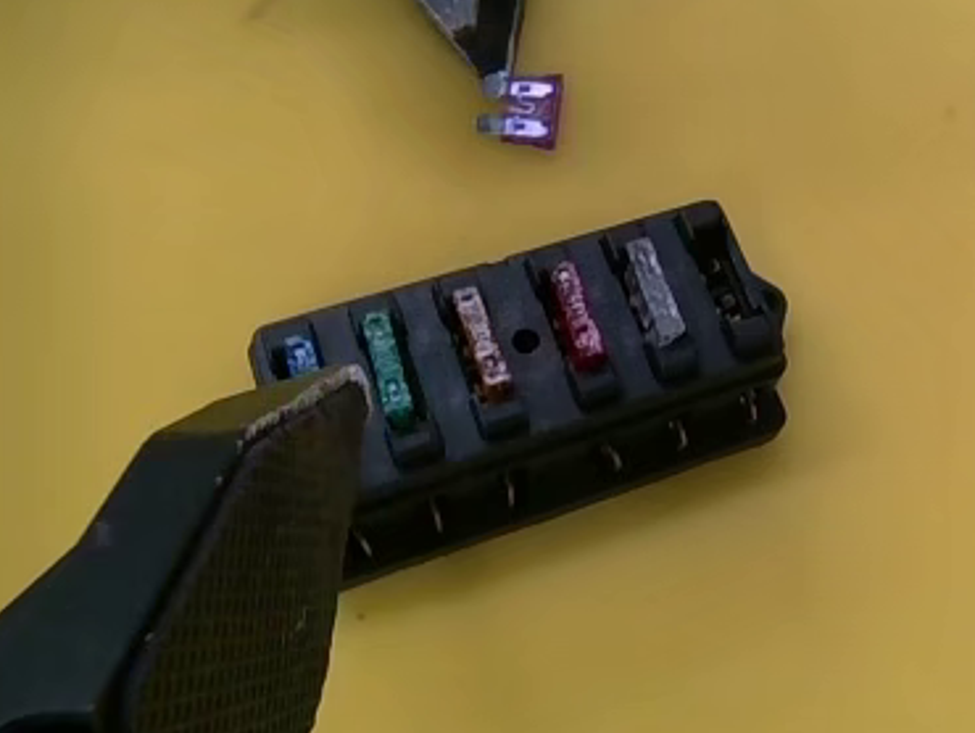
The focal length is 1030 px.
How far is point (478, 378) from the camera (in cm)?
18.6
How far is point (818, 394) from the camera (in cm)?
21.2
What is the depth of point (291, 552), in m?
0.081
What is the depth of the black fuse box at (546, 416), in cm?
19.5
